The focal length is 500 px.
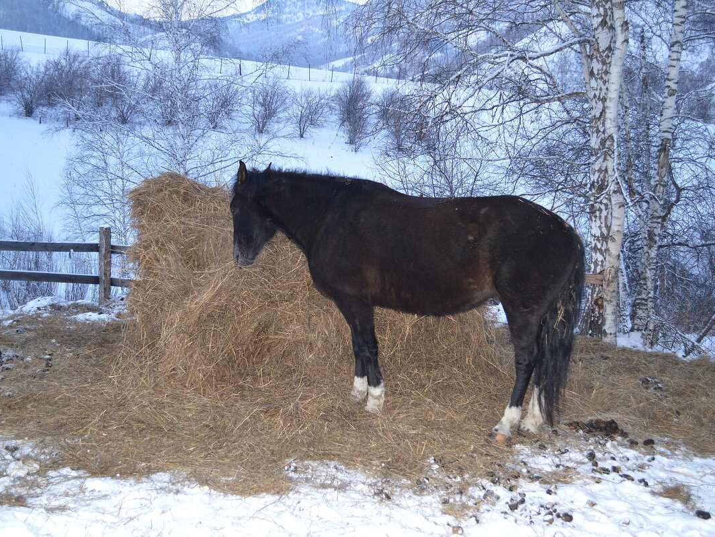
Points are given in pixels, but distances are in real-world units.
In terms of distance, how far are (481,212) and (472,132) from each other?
3.03 meters

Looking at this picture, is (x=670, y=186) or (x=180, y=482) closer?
(x=180, y=482)

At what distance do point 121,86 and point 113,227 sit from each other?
190 inches

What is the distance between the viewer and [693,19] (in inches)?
326

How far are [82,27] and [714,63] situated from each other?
14.1 metres

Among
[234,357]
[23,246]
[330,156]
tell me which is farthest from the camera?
[330,156]

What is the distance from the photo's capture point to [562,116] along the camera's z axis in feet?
33.4

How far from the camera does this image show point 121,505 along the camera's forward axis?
2.73 m

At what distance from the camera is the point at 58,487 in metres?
2.91

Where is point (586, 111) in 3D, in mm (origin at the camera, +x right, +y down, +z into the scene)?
(3965, -2723, 8728)

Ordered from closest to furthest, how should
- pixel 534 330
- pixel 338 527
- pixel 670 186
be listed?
1. pixel 338 527
2. pixel 534 330
3. pixel 670 186

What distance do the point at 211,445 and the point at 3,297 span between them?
29.0 ft

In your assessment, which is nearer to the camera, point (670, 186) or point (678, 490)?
point (678, 490)

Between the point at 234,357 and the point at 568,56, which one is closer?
the point at 234,357

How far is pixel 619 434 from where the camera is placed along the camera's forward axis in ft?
12.9

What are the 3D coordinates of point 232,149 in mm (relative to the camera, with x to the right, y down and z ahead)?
(-2933, -2785, 11568)

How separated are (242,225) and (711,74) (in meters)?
11.5

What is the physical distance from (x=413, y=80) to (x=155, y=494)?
5598mm

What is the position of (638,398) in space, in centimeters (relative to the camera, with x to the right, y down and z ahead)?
(259, 120, 466)

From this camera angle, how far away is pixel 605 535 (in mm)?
2646

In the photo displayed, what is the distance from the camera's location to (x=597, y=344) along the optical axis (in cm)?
639

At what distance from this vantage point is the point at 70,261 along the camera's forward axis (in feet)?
38.7

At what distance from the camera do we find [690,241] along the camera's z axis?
906 cm
